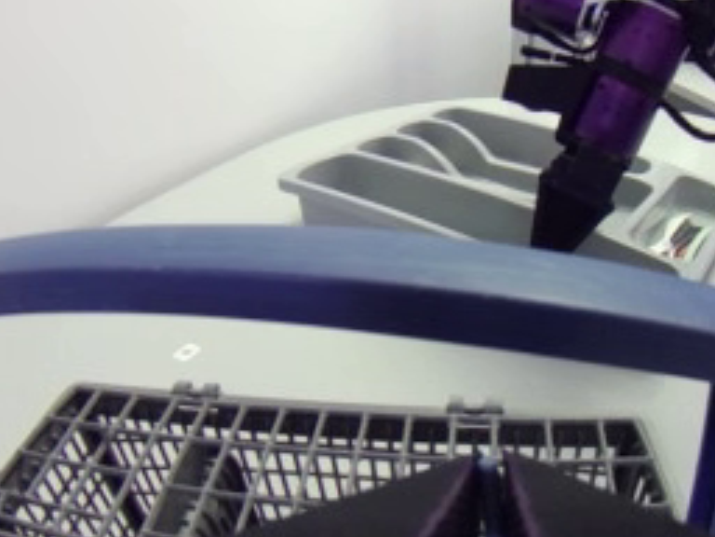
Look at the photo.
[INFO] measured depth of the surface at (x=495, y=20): 128.8 centimeters.
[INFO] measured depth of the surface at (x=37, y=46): 55.2 centimeters.
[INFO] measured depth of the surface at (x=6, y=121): 54.7 centimeters.
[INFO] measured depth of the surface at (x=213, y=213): 65.0 centimeters.
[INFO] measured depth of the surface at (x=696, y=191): 57.1 centimeters.
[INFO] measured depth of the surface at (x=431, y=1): 108.4 centimeters.
